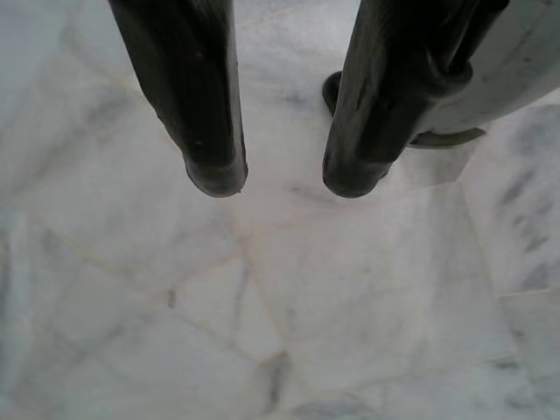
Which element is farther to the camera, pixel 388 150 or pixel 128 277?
pixel 128 277

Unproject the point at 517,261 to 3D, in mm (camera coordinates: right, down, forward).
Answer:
(414, 93, 601)

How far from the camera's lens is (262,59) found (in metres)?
0.588

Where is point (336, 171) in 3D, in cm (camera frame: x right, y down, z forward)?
(1.4, -1.0, 9.1)

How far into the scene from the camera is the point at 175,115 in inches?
2.47

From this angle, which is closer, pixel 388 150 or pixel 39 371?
pixel 388 150

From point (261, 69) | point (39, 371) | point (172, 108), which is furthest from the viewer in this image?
point (39, 371)

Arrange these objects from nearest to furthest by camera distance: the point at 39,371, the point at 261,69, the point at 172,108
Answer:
the point at 172,108
the point at 261,69
the point at 39,371

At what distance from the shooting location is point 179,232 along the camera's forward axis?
0.629m

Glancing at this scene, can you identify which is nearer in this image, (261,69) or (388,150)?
(388,150)

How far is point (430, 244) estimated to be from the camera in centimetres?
60.9

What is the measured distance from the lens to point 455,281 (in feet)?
2.001

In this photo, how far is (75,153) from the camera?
628 mm

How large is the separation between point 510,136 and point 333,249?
1.190 feet

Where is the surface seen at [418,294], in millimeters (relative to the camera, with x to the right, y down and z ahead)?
(245, 154, 616)

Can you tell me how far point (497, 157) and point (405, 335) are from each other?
353 millimetres

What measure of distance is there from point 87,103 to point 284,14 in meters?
0.385

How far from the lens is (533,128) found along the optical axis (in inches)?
23.11

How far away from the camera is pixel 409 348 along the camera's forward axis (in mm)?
626

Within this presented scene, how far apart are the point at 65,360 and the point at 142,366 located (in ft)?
0.705

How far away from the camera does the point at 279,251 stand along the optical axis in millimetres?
623

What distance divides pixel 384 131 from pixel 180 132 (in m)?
0.039

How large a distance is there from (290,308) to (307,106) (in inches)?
14.19
